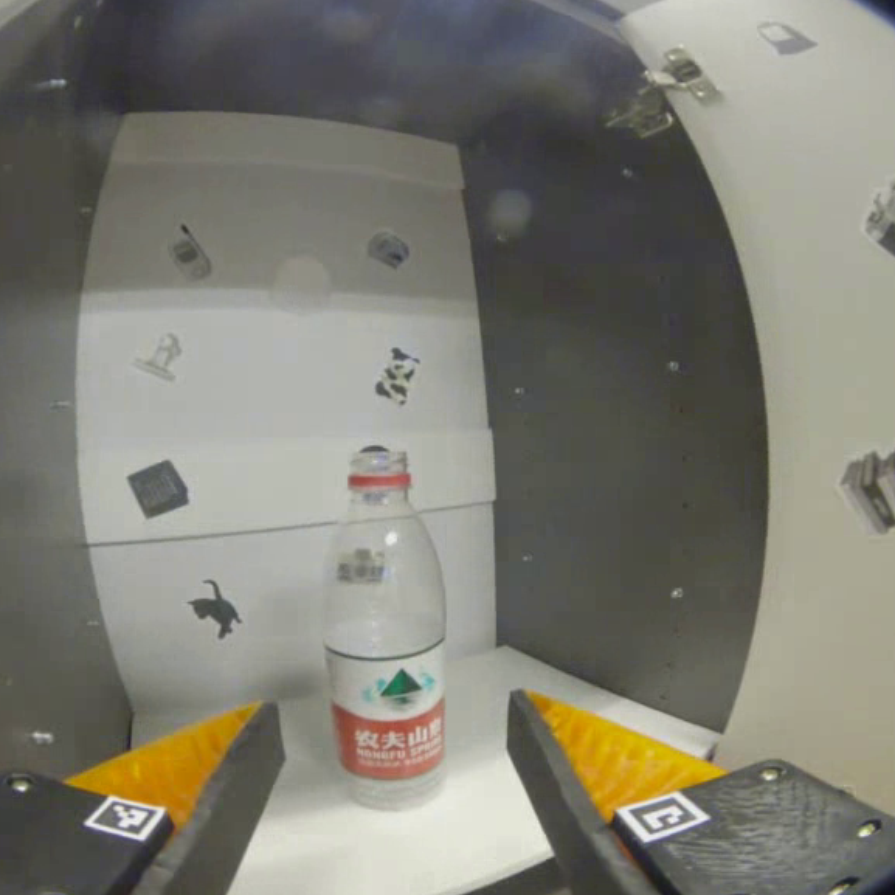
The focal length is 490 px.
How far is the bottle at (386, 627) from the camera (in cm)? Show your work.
Physical size ≈ 6.0 cm
Endpoints: (324, 627), (444, 627)
Size in the image = 444 - 324 = 120 px
Distance = focal length * physical size / size in the image = 490 * 6.0 / 120 = 24.5 cm
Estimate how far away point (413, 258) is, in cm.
45.8
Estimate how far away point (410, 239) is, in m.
0.46
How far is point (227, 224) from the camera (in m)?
0.38
